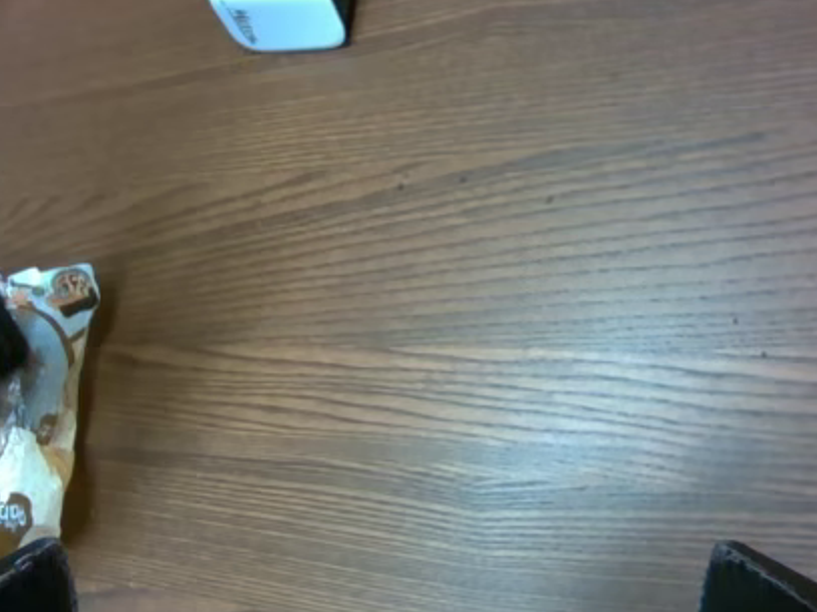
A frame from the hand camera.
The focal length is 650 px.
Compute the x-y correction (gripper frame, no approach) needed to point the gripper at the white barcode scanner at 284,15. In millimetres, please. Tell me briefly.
It's 68 mm to the left and 86 mm up.

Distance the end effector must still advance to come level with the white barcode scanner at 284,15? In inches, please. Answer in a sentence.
Moving straight along its axis, the tool tip reaches the level of the white barcode scanner at 284,15 after 15.9 in.

